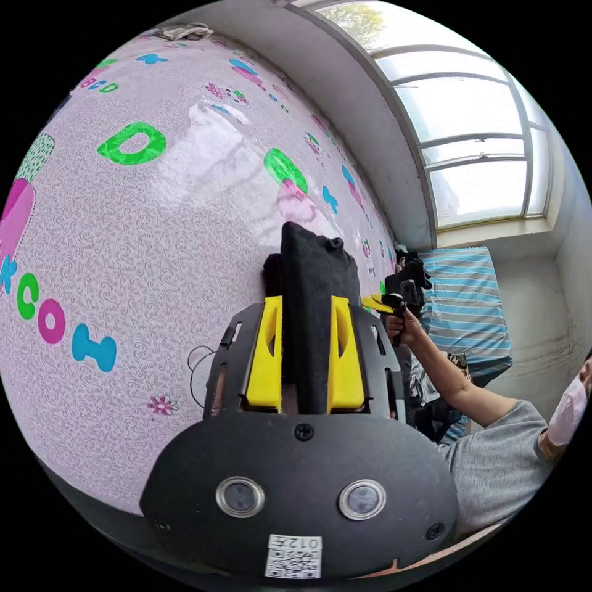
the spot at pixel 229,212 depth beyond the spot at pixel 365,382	108 mm
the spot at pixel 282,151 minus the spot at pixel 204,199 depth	118 mm
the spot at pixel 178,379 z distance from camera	115 mm
